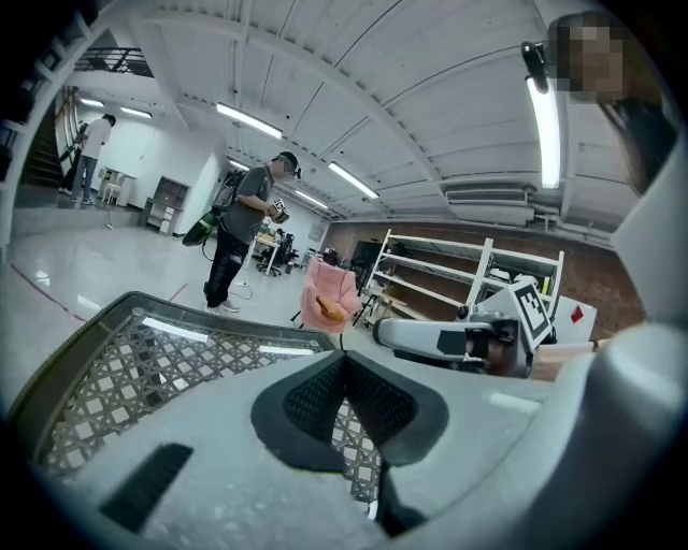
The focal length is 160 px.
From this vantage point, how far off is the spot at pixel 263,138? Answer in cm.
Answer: around 294.0 cm
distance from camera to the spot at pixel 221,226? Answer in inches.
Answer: around 44.9 in
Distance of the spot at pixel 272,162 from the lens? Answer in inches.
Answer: around 49.0 in
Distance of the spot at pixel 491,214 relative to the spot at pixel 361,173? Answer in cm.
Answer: around 274.4 cm
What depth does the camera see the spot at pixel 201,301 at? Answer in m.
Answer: around 1.418 m
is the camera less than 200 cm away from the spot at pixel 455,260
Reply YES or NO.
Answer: NO
